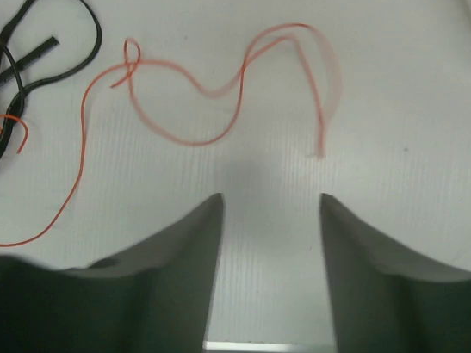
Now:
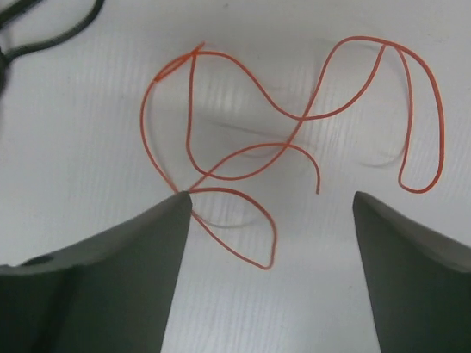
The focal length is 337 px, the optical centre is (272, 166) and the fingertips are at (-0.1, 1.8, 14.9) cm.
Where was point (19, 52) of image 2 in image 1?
[35, 84]
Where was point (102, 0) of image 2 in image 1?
[100, 44]
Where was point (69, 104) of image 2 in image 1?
[73, 120]
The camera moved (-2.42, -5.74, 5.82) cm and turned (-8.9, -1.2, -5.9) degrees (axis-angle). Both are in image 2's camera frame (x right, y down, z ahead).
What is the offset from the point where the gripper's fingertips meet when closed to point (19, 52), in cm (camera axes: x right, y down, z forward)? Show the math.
In image 1: (35, 84)
Lens distortion: small
Without the rotation = (35, 84) rotated by (8.9, 1.2, 5.9) degrees = (45, 2)
Parallax in y = 2 - 52 = -50 px
Pixels from centre = 2 - 166 = -164 px
Depth = (focal length * move down - pixels from centre * move ahead) / parallax = (337 * (-5.74) - (-164) * 5.82) / (-50) = (-1934.38 - (-954.48)) / (-50) = -979.9 / (-50) = 19.6 cm
Right of the camera: about -14.9 cm
Down from the camera: about -6.7 cm
From the fingertips = (right, down, depth) - fingertips = (-14.9, -6.7, 19.6) - (-0.1, 1.8, 14.9) = (-14.8, -8.5, 4.7) cm
Would the fingertips close on that exact spot? no
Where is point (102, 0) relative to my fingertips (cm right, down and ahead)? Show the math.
In image 1: (100, 44)
Lens distortion: small
Without the rotation = (100, 44) rotated by (8.9, 1.2, 5.9) degrees = (113, -36)
Parallax in y = -36 - 0 = -36 px
Pixels from centre = -36 - 166 = -202 px
Depth = (focal length * move down - pixels from centre * move ahead) / parallax = (337 * (-5.74) - (-202) * 5.82) / (-36) = (-1934.38 - (-1175.64)) / (-36) = -758.74 / (-36) = 21.1 cm
Right of the camera: about -10.8 cm
Down from the camera: about -10.6 cm
From the fingertips = (right, down, depth) - fingertips = (-10.8, -10.6, 21.1) - (-0.1, 1.8, 14.9) = (-10.7, -12.4, 6.2) cm
Would the fingertips close on that exact spot? no
